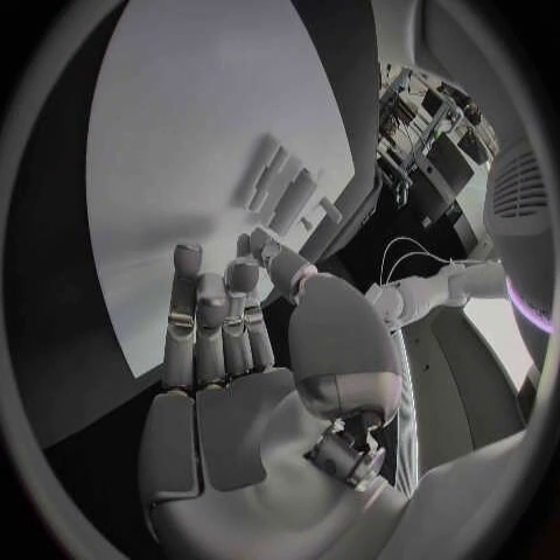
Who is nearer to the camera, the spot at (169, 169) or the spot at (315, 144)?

The spot at (169, 169).

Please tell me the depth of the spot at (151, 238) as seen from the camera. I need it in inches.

3.7 inches.

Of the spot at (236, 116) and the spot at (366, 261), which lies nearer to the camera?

The spot at (236, 116).

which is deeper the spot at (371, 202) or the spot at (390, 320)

The spot at (371, 202).

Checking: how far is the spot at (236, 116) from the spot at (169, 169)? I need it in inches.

2.0 inches.

